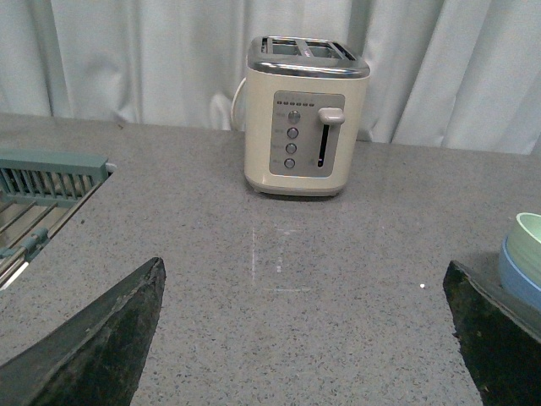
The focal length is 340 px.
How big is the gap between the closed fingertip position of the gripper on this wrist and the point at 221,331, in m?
0.224

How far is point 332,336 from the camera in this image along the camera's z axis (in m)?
0.303

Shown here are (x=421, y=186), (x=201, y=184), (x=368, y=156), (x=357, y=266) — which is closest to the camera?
(x=357, y=266)

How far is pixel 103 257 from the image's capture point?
0.372 meters

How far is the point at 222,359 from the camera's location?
27.7cm

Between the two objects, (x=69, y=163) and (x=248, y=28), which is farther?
(x=248, y=28)

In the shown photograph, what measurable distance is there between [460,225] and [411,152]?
0.801 feet

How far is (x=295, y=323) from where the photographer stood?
0.312m

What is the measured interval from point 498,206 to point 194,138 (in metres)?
0.541

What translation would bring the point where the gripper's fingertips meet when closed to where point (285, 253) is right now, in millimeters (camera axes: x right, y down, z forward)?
(7, 34, 292)

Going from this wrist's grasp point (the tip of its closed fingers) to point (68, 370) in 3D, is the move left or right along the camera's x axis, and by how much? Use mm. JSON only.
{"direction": "left", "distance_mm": 47}

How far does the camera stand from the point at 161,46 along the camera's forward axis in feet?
2.044

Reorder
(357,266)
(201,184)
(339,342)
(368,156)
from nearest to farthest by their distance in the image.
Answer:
(339,342)
(357,266)
(201,184)
(368,156)

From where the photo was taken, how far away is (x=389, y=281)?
1.201ft

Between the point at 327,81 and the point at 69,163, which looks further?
the point at 69,163

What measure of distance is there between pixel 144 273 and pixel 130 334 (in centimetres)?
1.5

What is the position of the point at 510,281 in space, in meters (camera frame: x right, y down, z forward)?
(0.229, 0.070, 0.318)

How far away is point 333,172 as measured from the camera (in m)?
0.458

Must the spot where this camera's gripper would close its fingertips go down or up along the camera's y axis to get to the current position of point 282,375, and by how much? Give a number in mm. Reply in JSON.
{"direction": "down", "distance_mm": 115}

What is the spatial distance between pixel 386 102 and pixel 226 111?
1.056 feet

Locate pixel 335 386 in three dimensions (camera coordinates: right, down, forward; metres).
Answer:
(0.051, 0.140, 0.264)

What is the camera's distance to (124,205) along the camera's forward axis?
0.458 m

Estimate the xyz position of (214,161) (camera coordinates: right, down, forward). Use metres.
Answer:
(-0.097, -0.081, 0.586)

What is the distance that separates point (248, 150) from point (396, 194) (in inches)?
9.59

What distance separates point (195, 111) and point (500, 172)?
0.602 meters

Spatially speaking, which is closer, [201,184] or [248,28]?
[201,184]

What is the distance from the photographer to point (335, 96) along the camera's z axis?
0.398 metres
